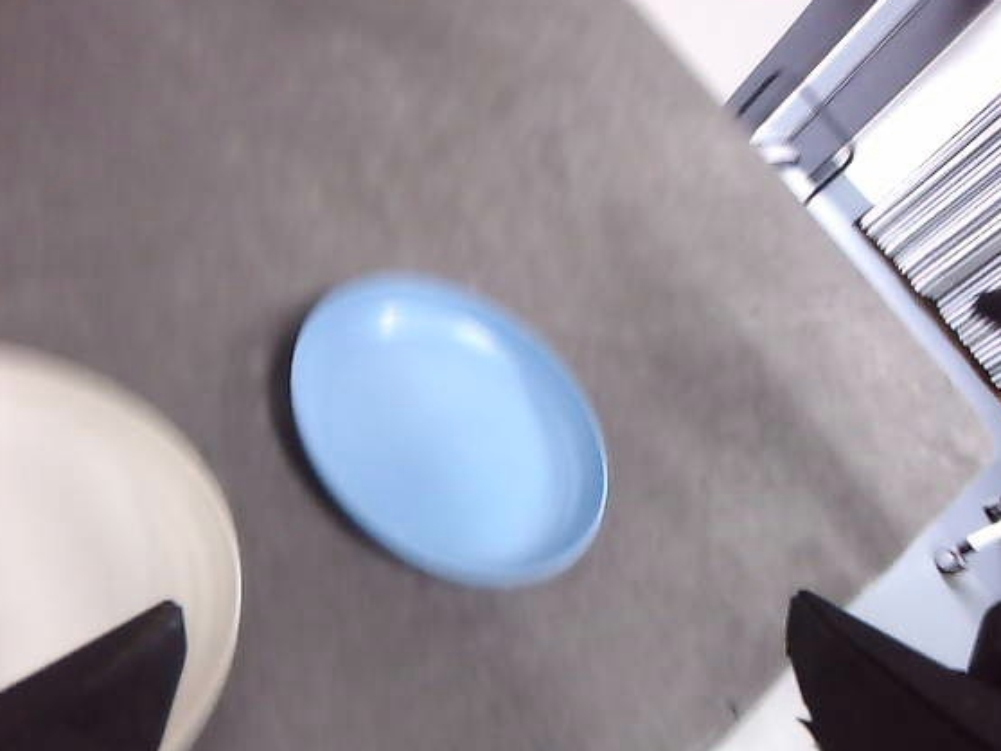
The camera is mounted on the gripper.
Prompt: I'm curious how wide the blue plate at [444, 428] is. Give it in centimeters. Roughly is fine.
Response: 20 centimeters.

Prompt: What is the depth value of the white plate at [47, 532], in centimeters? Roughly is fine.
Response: 34 centimeters.

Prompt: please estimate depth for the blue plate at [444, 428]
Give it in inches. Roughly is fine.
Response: 19 inches.

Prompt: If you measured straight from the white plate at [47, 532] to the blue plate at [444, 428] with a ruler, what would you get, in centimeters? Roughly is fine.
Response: 22 centimeters.

